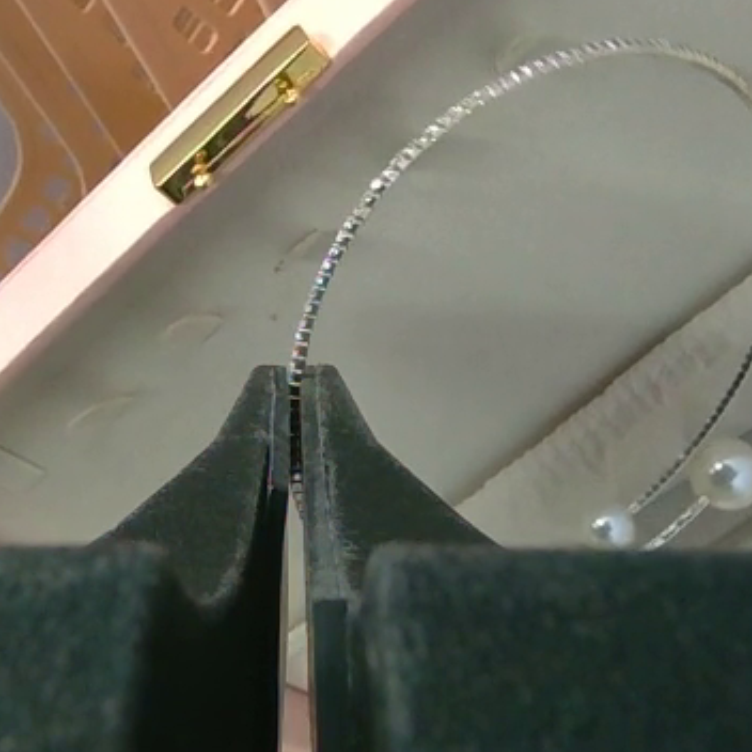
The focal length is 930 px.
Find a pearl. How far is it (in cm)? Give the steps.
Pixel: (725, 466)
Endpoints: (713, 506), (745, 443)
Span in the image = √((745 - 713)² + (506 - 443)²) = 71 px
Physical span ≈ 1.6 cm
Depth = focal length · physical span / span in the image = 930 · 1.6 / 71 = 21.0 cm
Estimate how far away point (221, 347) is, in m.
0.180
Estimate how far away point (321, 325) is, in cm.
18.3
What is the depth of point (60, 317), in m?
0.146
